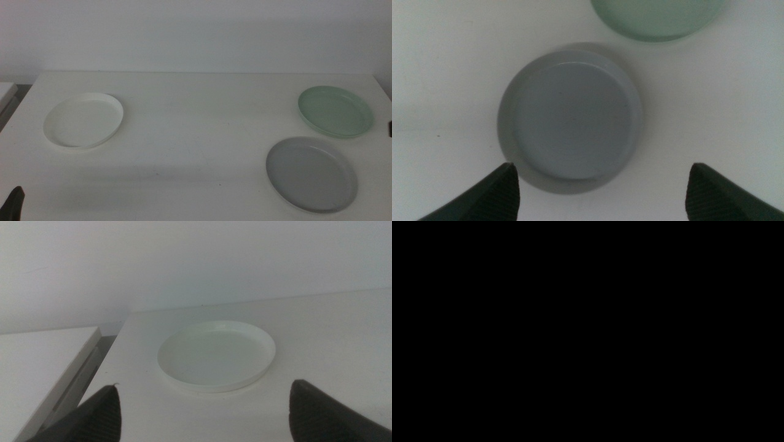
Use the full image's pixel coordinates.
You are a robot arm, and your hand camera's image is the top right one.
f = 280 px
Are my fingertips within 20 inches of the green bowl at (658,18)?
yes
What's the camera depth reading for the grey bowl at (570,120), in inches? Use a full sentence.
The grey bowl at (570,120) is at a depth of 14.1 inches.
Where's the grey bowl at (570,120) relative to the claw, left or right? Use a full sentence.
To reach the grey bowl at (570,120), the hand has to go left.
